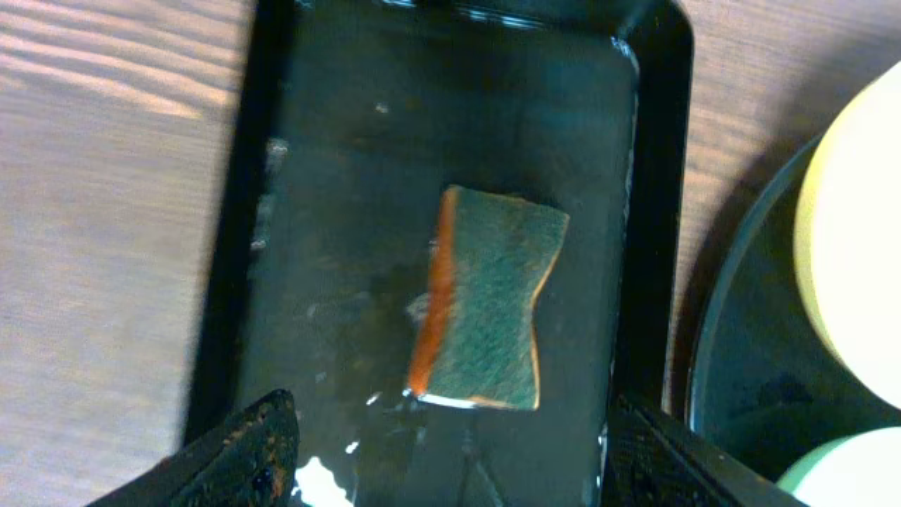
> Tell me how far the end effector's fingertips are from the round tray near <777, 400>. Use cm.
approximately 21.8 cm
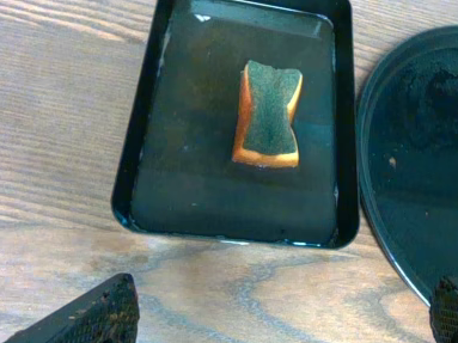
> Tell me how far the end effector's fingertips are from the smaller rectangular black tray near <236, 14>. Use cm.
approximately 36.0 cm
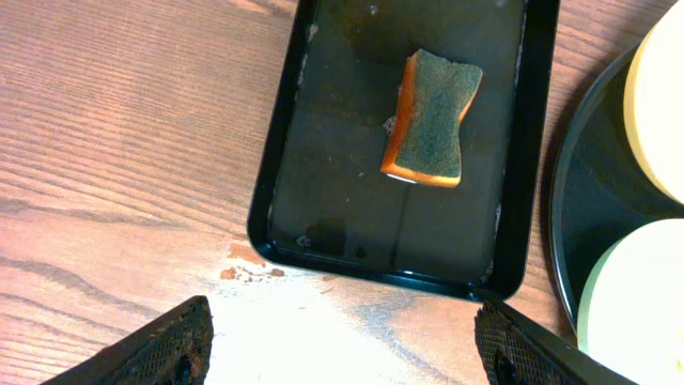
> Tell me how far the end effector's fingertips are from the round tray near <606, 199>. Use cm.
approximately 28.0 cm
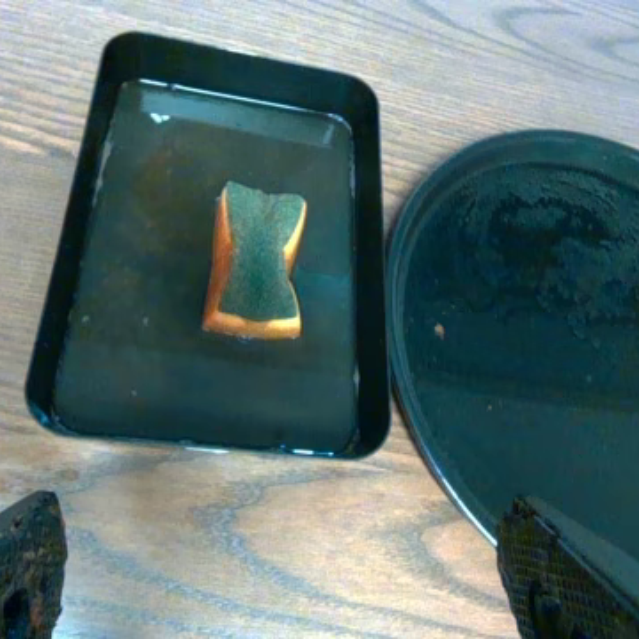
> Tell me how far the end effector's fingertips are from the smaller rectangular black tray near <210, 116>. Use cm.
approximately 36.1 cm
